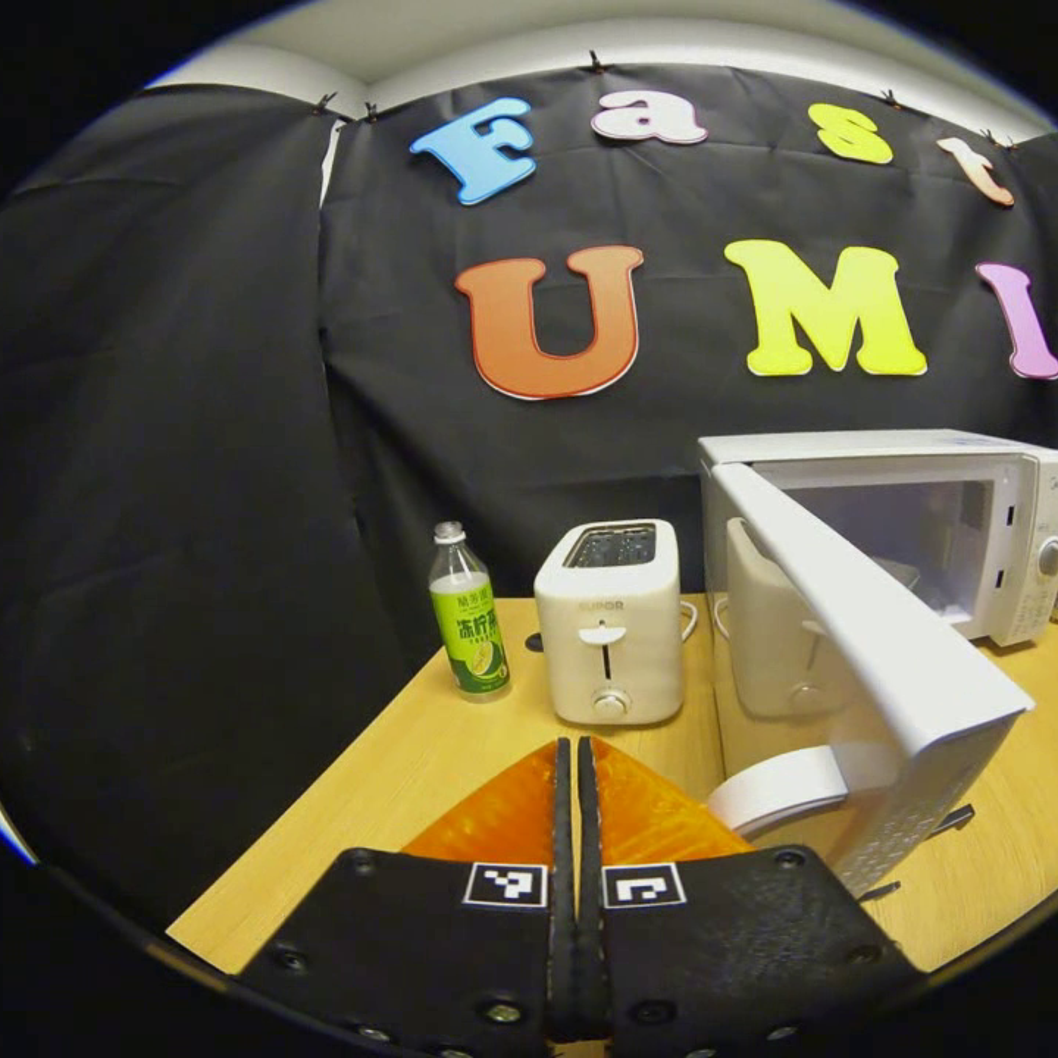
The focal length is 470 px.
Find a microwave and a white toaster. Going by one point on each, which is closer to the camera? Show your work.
Microwave: at (867, 707), depth ≈ 9.1 cm
White toaster: at (607, 585), depth ≈ 35.3 cm
Compare the depths: 9.1 < 35.3
Answer: microwave
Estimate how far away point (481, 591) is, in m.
0.41
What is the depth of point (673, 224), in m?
0.62
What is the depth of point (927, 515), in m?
0.45
